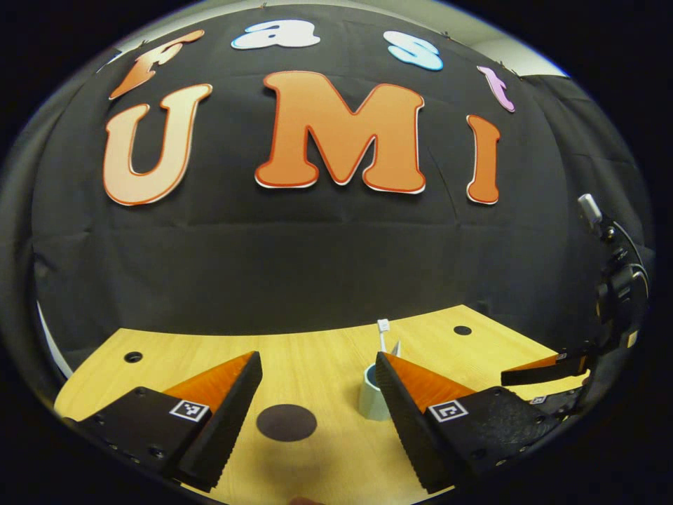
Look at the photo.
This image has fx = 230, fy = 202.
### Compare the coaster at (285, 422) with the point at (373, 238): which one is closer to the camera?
The coaster at (285, 422).

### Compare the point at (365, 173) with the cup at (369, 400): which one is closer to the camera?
The cup at (369, 400).

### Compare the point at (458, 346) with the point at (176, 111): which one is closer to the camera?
The point at (176, 111).

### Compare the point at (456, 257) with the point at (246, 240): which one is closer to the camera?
The point at (246, 240).

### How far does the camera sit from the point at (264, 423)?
240 mm.

